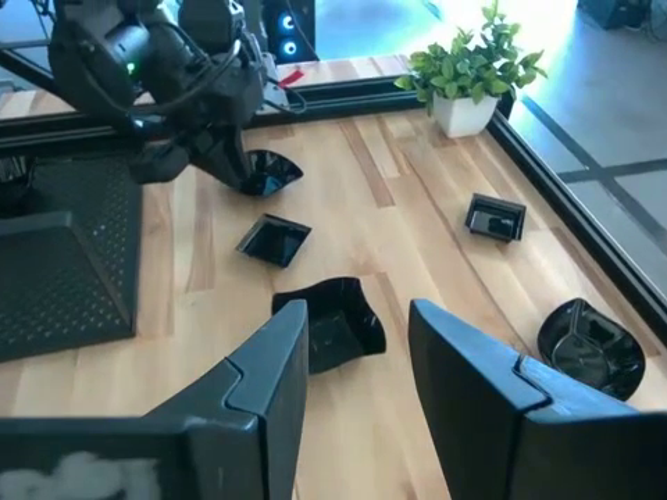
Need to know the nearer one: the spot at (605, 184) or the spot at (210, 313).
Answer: the spot at (210, 313)
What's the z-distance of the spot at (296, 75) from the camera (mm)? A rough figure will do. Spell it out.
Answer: seven hundred forty-four millimetres
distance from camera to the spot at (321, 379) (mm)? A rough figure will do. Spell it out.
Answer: three hundred ninety-seven millimetres
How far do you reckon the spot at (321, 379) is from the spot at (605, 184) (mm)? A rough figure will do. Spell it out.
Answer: one thousand nine hundred thirty-five millimetres
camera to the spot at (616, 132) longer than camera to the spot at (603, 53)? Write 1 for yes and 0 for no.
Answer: 0
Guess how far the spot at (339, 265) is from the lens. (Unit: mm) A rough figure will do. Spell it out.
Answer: four hundred eighty-six millimetres
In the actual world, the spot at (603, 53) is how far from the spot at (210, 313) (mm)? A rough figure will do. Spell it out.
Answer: three thousand one hundred fifty-nine millimetres
